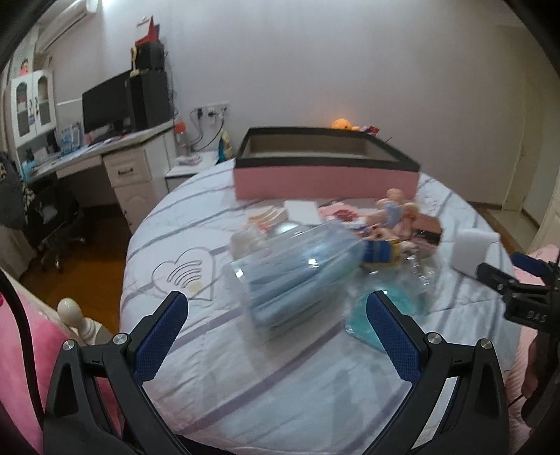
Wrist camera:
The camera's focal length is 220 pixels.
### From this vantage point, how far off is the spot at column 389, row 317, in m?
0.081 m

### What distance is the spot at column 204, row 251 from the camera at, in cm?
20.1 cm

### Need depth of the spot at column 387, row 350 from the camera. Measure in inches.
3.1 in

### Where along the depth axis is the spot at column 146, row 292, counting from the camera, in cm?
15.8 cm

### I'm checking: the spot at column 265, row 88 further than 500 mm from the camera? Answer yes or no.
yes

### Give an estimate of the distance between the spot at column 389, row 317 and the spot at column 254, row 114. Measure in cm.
144.1 cm

